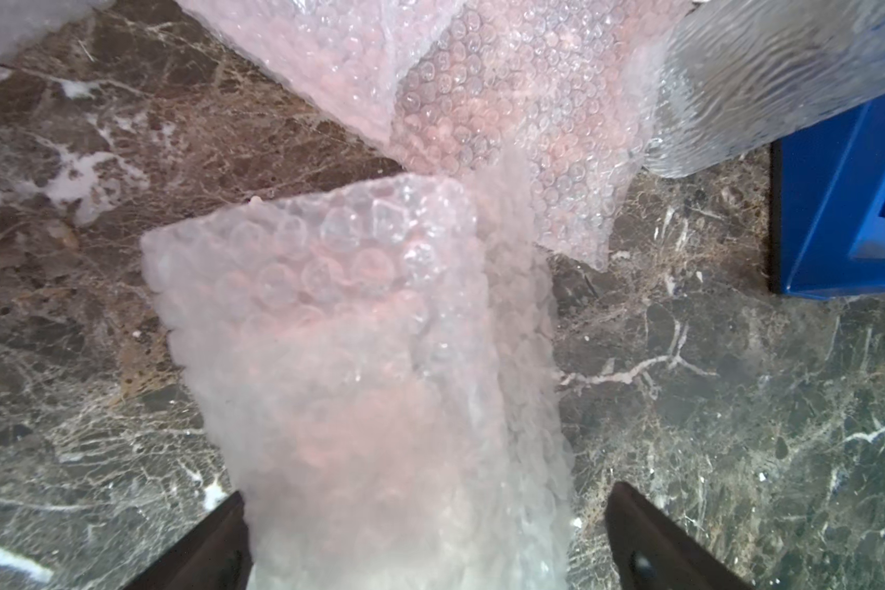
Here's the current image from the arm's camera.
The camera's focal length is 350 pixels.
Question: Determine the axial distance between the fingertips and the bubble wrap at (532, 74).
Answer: roughly 172 mm

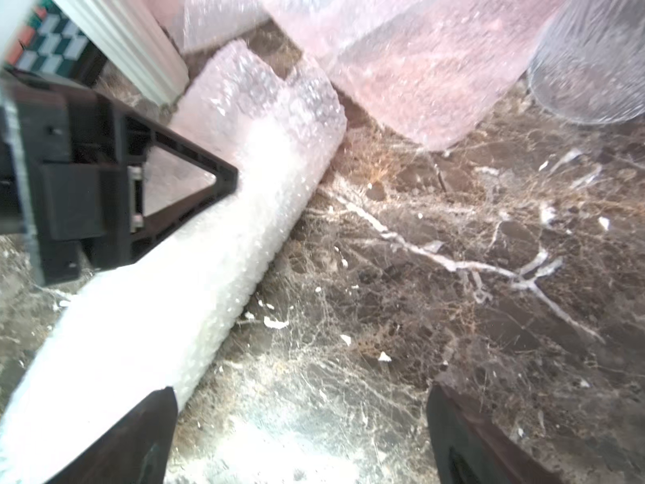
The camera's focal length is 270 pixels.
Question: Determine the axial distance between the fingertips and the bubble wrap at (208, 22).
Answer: roughly 292 mm

